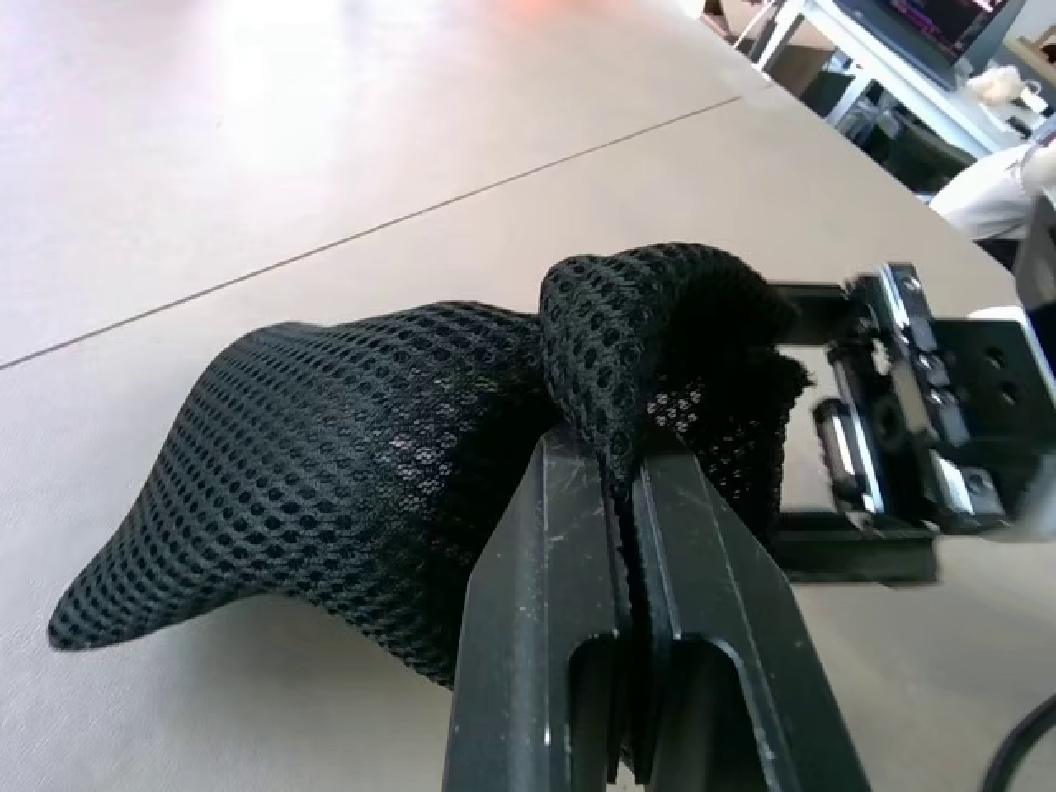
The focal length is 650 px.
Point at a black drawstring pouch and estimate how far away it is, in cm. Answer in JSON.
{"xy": [365, 447], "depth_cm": 9.0}
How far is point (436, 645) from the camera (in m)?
0.095
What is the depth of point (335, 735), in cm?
13.7
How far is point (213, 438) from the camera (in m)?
0.109
